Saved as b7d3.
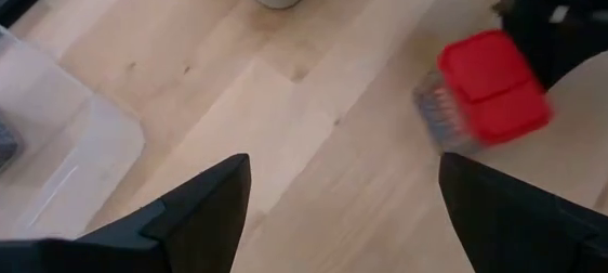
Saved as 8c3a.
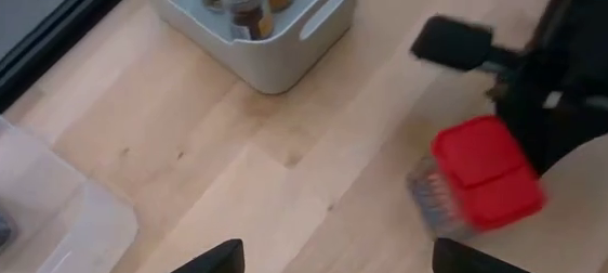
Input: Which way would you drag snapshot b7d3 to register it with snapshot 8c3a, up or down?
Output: down
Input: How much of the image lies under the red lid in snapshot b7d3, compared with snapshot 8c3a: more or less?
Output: more
